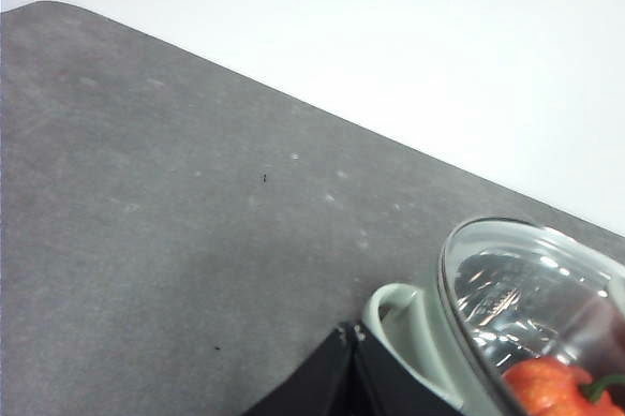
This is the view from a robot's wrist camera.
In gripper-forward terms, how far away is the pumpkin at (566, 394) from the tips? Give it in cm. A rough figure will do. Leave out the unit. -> 12
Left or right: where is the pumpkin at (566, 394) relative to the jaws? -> right
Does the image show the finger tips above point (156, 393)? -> yes
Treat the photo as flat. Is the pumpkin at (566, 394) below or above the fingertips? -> below
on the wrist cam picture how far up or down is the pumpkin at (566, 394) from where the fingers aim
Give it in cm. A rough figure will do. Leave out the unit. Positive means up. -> -11
